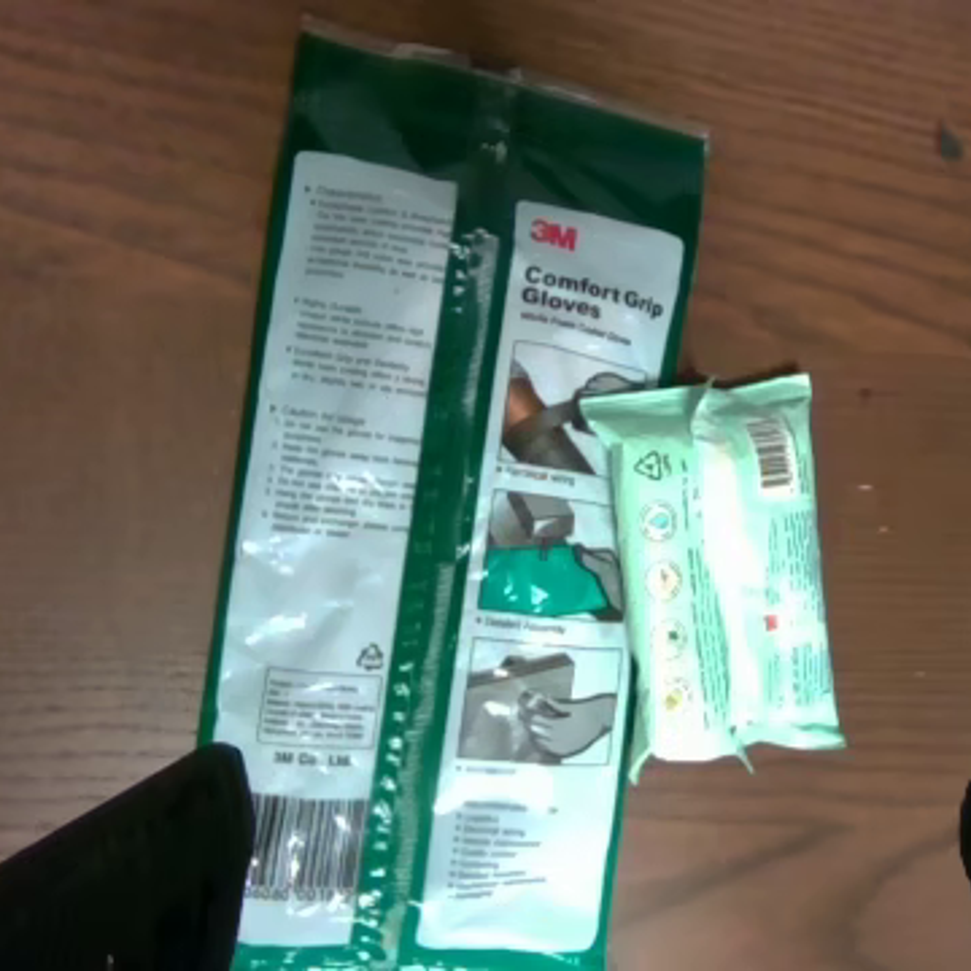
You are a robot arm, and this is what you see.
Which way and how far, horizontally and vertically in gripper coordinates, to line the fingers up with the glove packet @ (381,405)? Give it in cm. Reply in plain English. Go 6.8 cm left and 2.5 cm down.
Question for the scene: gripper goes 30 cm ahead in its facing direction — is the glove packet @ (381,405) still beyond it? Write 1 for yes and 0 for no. 0
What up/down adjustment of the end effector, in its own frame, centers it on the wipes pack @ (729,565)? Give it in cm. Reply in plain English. Move the gripper 7.8 cm down.
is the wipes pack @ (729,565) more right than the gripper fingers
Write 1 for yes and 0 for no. 1
